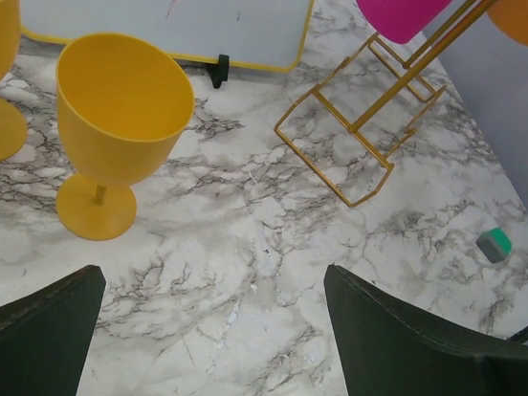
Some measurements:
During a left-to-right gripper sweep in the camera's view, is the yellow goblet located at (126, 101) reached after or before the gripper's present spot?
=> before
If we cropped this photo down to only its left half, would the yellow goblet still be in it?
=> yes
